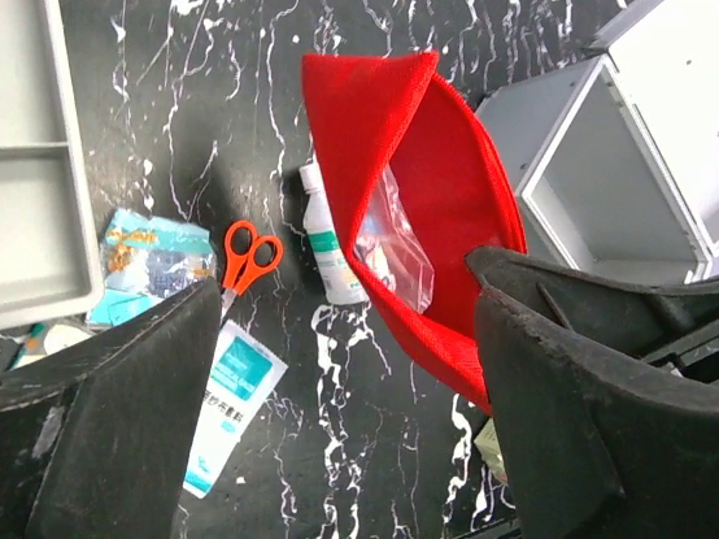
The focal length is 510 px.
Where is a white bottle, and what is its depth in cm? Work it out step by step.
Pixel: (343, 288)
Endpoints: (300, 173), (349, 303)
Size in the image = √((349 - 300)² + (303 - 173)²) = 139 px
Physical size ≈ 9.6 cm
Distance = focal length × physical size / size in the image = 510 × 9.6 / 139 = 35.2 cm
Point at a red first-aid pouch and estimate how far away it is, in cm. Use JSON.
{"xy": [378, 111], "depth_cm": 18.2}
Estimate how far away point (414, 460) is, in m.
0.431
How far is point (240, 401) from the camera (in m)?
0.343
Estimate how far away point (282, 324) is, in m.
0.364
